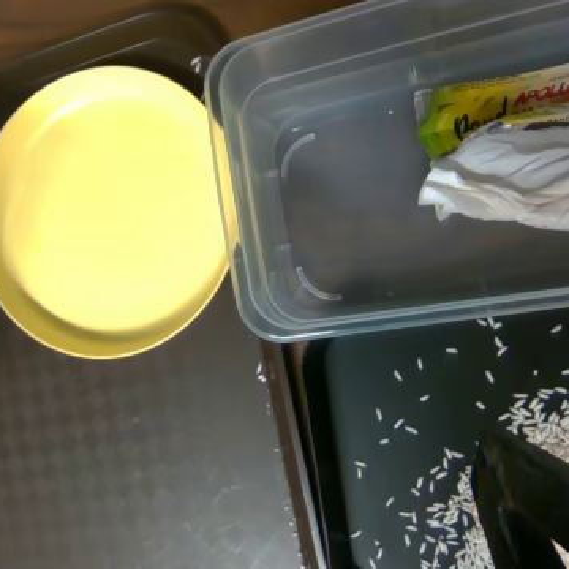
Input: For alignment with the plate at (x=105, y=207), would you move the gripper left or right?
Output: Left
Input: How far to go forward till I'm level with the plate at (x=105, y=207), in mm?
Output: Roughly 263 mm
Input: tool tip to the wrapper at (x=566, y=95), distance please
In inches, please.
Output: Roughly 11 in
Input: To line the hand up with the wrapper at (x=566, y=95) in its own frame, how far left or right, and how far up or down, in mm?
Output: 178 mm to the right and 50 mm up
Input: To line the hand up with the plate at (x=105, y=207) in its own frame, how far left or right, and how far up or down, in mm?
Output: 75 mm to the left and 27 mm down
